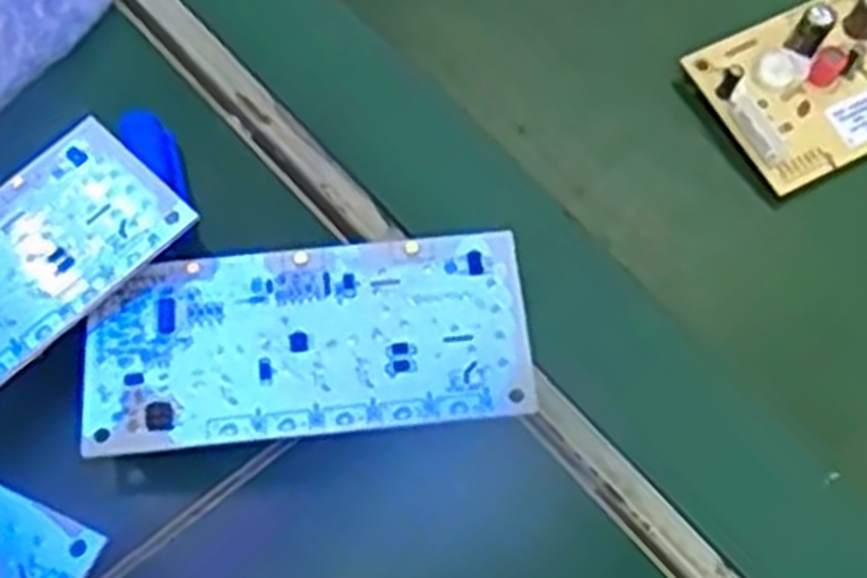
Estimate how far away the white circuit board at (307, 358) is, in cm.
30.0
